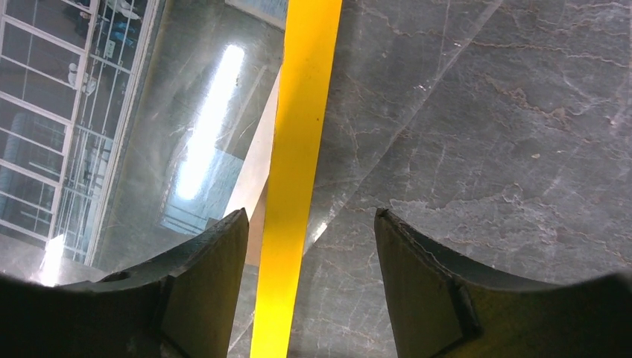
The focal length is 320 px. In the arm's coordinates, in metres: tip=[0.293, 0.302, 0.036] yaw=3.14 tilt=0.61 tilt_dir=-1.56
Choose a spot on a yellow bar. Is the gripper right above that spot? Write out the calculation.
Yellow bar: at (288, 186)
Spot straight below the gripper: (311, 213)
Error right in the picture ~ -0.010 m
Error up in the picture ~ 0.014 m
Picture right, in the arm's axes = (cos(yaw), sin(yaw)) = (cos(3.14), sin(3.14)) = (-1.000, 0.002)
Picture up, in the arm's axes = (-sin(yaw), cos(yaw)) = (-0.002, -1.000)
Move = error right * picture right + error up * picture up = -0.010 * (-1.000, 0.002) + 0.014 * (-0.002, -1.000) = (0.010, -0.014) m
Target = tip + move = (0.293, 0.302) + (0.010, -0.014) = (0.303, 0.288) m
Length of the move = sqrt(0.010**2 + (-0.014)**2) = 0.017 m
Lined up (within 0.02 m)? 0.017 < 0.02, so yes
